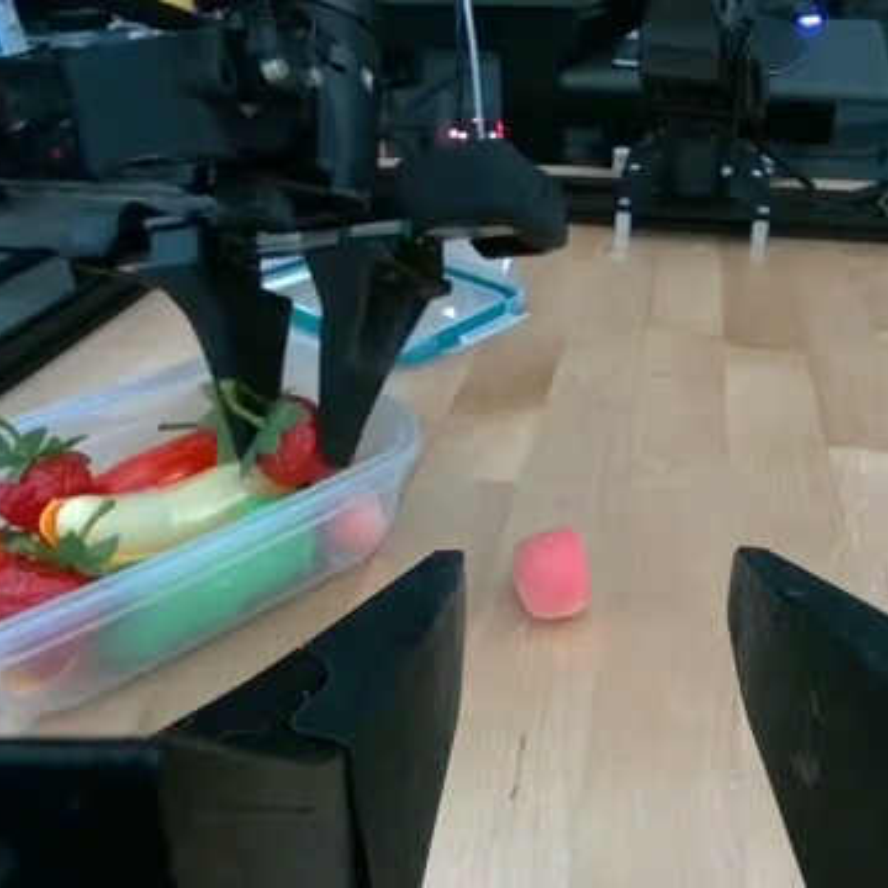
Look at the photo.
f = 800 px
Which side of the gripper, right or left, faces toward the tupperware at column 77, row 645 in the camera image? left
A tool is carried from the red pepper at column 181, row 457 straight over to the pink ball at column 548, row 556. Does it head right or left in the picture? right
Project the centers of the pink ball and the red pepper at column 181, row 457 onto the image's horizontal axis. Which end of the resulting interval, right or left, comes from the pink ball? right
